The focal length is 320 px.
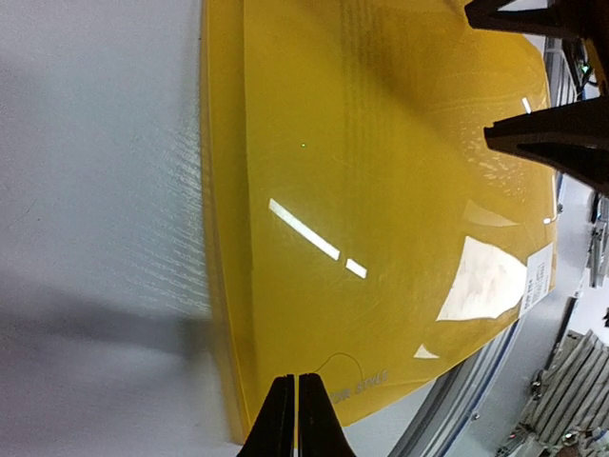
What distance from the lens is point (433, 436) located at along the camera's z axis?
0.742 feet

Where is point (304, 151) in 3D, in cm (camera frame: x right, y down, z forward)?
(0.3, -2.5, 11.4)

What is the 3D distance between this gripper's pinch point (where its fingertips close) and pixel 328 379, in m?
0.05

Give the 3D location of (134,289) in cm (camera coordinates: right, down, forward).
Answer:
(-5.2, 2.2, 9.5)

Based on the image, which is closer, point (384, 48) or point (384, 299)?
point (384, 48)

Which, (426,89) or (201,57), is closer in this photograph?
(201,57)

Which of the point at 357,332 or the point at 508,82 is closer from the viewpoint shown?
the point at 357,332

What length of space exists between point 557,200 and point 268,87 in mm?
328

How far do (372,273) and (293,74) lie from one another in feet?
0.29

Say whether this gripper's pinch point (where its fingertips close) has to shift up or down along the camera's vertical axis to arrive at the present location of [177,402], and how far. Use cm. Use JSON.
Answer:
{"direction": "down", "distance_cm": 1.8}

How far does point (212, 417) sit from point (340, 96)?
0.14 m

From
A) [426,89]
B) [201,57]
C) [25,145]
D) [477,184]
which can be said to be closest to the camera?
[25,145]

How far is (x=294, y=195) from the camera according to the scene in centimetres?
11.5

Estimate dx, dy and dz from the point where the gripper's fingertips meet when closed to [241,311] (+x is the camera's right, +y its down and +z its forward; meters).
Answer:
(-0.019, -0.021, 0.018)

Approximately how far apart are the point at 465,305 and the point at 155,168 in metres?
0.20

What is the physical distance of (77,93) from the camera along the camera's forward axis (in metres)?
0.07

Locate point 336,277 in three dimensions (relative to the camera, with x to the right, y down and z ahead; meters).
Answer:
(0.017, 0.022, 0.130)

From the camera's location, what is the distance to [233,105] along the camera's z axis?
0.10 meters

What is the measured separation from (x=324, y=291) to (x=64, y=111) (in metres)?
0.11

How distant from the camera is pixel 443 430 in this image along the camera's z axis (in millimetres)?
231

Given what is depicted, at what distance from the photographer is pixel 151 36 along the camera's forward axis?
0.08 m

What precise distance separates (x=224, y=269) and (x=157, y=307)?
2.6 cm

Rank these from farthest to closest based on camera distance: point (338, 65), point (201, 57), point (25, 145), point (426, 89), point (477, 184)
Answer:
point (477, 184), point (426, 89), point (338, 65), point (201, 57), point (25, 145)

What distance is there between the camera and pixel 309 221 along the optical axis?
0.12 meters

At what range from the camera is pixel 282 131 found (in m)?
0.11

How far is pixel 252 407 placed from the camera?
4.85 inches

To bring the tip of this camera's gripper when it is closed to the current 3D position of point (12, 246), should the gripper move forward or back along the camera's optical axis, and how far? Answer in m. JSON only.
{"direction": "back", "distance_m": 0.021}
